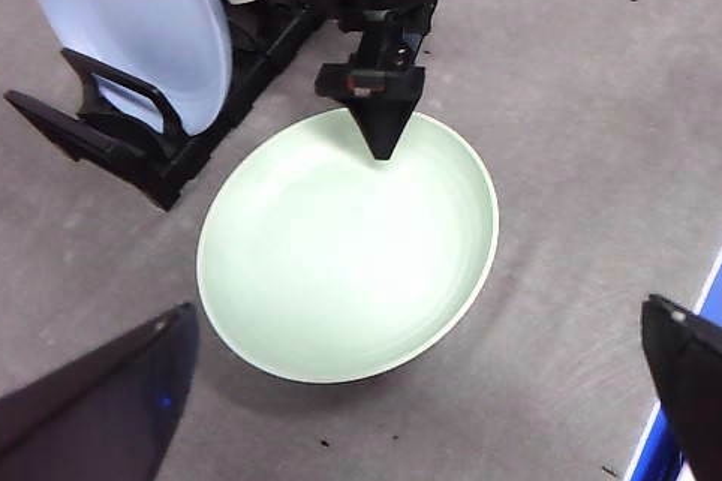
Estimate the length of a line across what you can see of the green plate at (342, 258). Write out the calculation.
Actual span ≈ 19.8 cm
Edges: (202, 238), (493, 256)
Apparent span = √((493 − 202)² + (256 − 238)²) = 292 px
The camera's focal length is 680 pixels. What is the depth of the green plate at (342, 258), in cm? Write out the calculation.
Distance = focal length × actual span ÷ apparent span = 680 × 19.8 ÷ 292 = 46.1 cm
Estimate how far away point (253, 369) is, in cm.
43.1
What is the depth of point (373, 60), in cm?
41.9
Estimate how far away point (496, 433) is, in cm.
38.1
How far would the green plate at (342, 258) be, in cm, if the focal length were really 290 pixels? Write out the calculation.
Distance = focal length × actual span ÷ apparent span = 290 × 19.8 ÷ 292 = 19.7 cm
